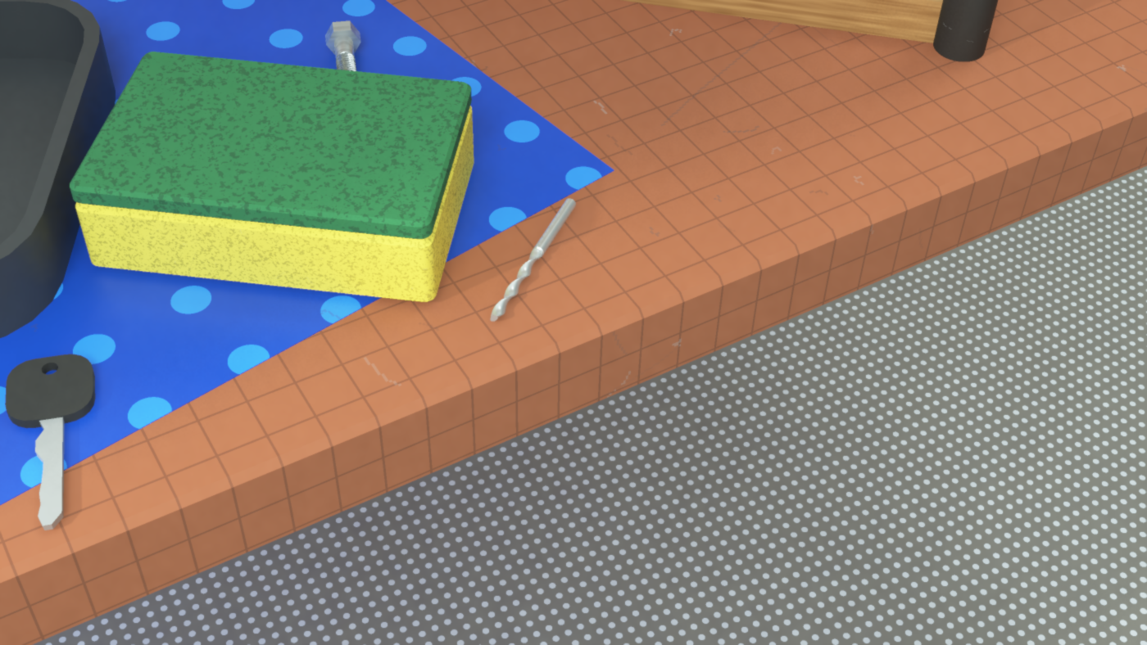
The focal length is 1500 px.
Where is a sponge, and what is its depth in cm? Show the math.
Pixel: (279, 176)
Edge pixels: (88, 152), (465, 194)
Size in pixels = sqrt((465 - 88)**2 + (194 - 152)**2) = 379 px
True size ~ 9.9 cm
Depth = focal length * true size / size in pixels = 1500 * 9.9 / 379 = 39.2 cm
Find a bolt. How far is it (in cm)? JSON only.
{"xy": [343, 43], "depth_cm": 46.2}
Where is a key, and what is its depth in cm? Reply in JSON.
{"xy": [51, 413], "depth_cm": 36.0}
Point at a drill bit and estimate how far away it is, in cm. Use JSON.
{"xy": [534, 256], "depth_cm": 40.4}
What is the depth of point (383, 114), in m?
0.403
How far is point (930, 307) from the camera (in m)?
1.381
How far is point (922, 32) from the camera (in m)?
0.479
